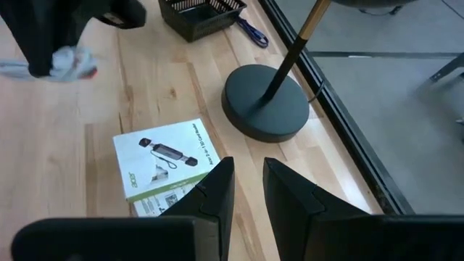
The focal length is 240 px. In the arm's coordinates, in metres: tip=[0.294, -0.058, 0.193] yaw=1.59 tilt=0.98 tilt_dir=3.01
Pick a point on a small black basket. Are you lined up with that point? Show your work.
Small black basket: pixel (189, 22)
Where the gripper would land, going straight down: (202, 243)
Error right in the image ≈ -0.054 m
Error up in the image ≈ 0.349 m
Image right, in the arm's axes = (cos(yaw), sin(yaw)) = (cos(1.59), sin(1.59)) = (-0.019, 1.000)
Image up, in the arm's axes = (-sin(yaw), cos(yaw)) = (-1.000, -0.019)
Move = error right · image right + error up · image up = -0.054 · (-0.019, 1.000) + 0.349 · (-1.000, -0.019) = (-0.348, -0.061) m
Goal = tip + move = (0.294, -0.058) + (-0.348, -0.061) = (-0.054, -0.119) m
Length of the move = √((-0.348)² + (-0.061)²) = 0.353 m
Lined up (within 0.02 m)? 0.353 ≥ 0.02, so no
